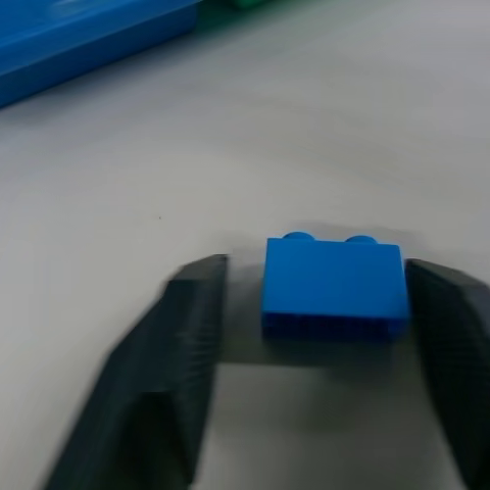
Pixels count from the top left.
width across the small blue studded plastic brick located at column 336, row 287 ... 3.1 cm.
